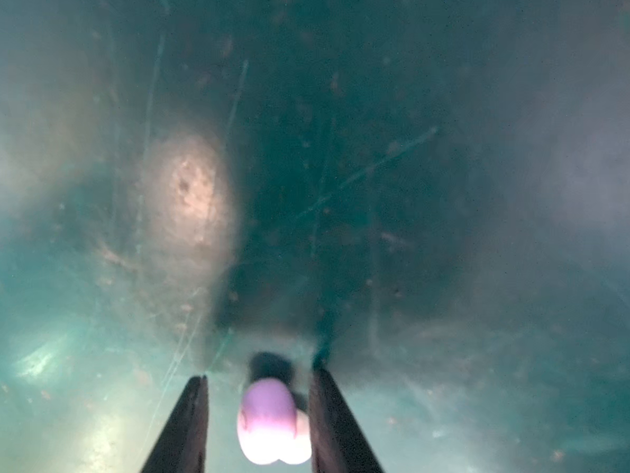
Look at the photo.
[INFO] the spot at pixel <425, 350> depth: 9.6 centimeters.
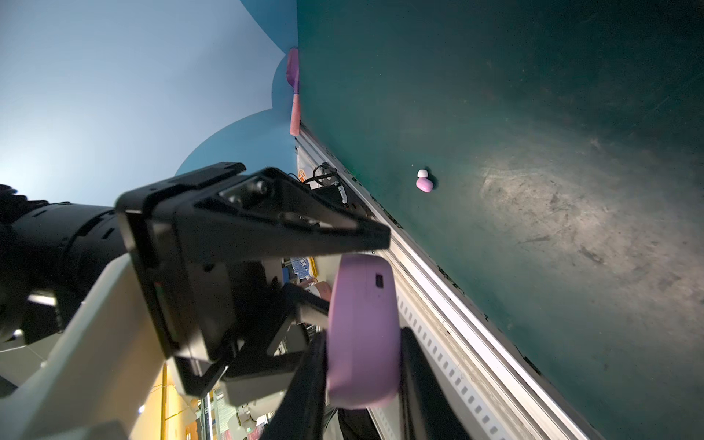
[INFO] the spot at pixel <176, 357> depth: 11.4 centimeters.
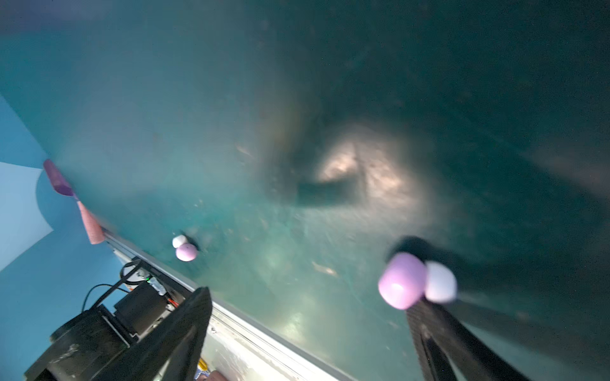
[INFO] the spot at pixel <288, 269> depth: 14.1 centimeters.
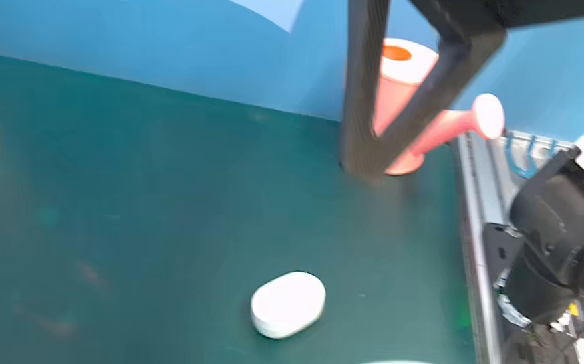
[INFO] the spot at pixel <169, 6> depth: 58.2 centimeters.
